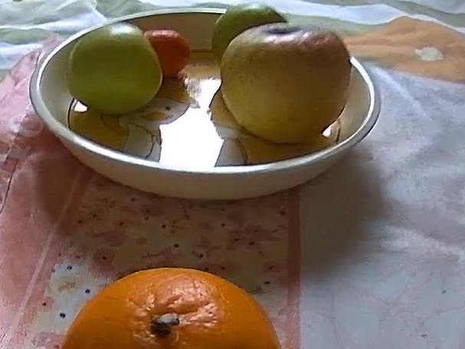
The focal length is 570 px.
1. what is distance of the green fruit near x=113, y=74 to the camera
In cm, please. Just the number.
31.3
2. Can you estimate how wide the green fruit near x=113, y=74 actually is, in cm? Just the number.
5.4
